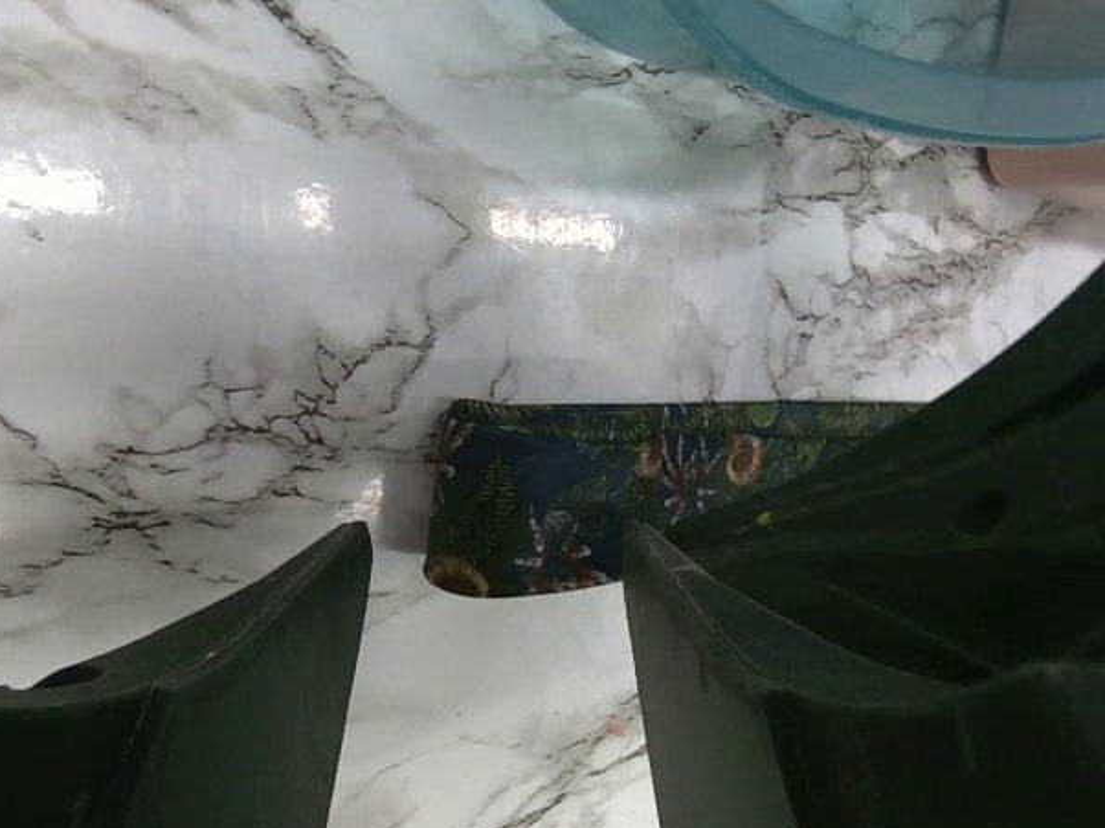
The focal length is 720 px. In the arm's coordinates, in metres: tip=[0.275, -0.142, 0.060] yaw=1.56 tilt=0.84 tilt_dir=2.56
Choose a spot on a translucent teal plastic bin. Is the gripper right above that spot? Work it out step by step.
Translucent teal plastic bin: pixel (977, 72)
Spot straight below the gripper: (421, 500)
Error right in the picture ≈ 0.095 m
Error up in the picture ≈ 0.095 m
Picture right, in the arm's axes = (cos(yaw), sin(yaw)) = (cos(1.56), sin(1.56)) = (0.011, 1.000)
Picture up, in the arm's axes = (-sin(yaw), cos(yaw)) = (-1.000, 0.011)
Move = error right × picture right + error up × picture up = 0.095 × (0.011, 1.000) + 0.095 × (-1.000, 0.011) = (-0.094, 0.096) m
New position = tip + move = (0.275, -0.142) + (-0.094, 0.096) = (0.181, -0.046) m
Distance to move = √((-0.094)² + 0.096²) = 0.134 m
Lined up (within 0.02 m)? 0.134 ≥ 0.02, so no
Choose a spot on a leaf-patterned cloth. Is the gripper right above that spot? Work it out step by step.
Leaf-patterned cloth: pixel (540, 485)
Spot straight below the gripper: (421, 500)
Error right in the picture ≈ 0.023 m
Error up in the picture ≈ 0.005 m
Picture right, in the arm's axes = (cos(yaw), sin(yaw)) = (cos(1.56), sin(1.56)) = (0.011, 1.000)
Picture up, in the arm's axes = (-sin(yaw), cos(yaw)) = (-1.000, 0.011)
Move = error right × picture right + error up × picture up = 0.023 × (0.011, 1.000) + 0.005 × (-1.000, 0.011) = (-0.005, 0.023) m
New position = tip + move = (0.275, -0.142) + (-0.005, 0.023) = (0.270, -0.119) m
Distance to move = √((-0.005)² + 0.023²) = 0.024 m
Lined up (within 0.02 m)? 0.024 ≥ 0.02, so no
